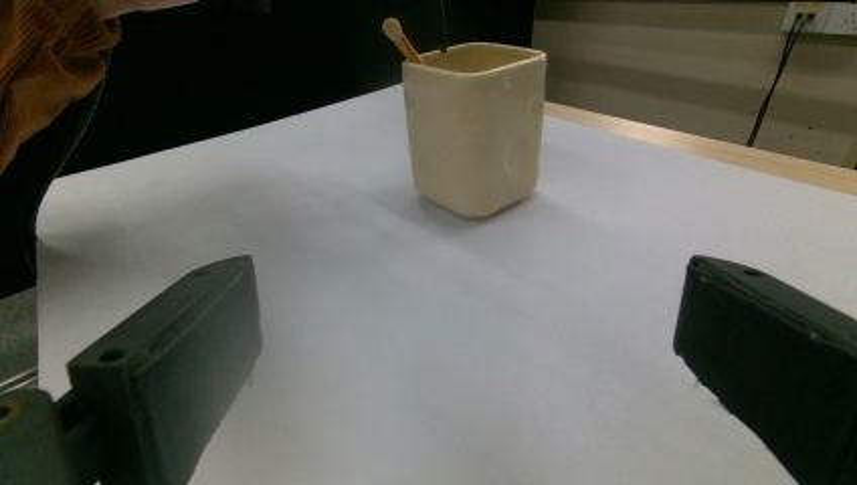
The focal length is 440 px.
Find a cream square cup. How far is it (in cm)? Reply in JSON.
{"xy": [475, 130], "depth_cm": 28.7}
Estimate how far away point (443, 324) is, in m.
0.248
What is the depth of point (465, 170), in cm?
30.5
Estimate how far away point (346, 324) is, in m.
0.254
